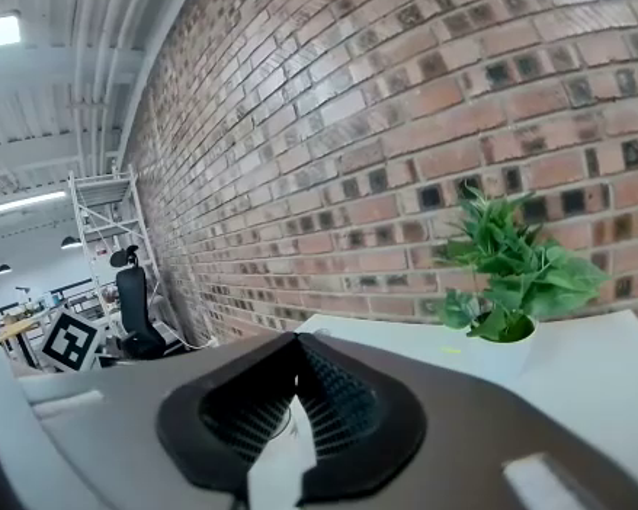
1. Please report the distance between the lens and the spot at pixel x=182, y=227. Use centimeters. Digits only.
117.1
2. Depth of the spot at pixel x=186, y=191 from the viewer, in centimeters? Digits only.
100.7
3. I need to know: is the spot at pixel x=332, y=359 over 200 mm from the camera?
No
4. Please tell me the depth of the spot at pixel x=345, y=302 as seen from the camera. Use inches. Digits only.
24.4
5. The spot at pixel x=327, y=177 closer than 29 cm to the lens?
No
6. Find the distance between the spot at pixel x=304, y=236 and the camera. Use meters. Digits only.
0.626
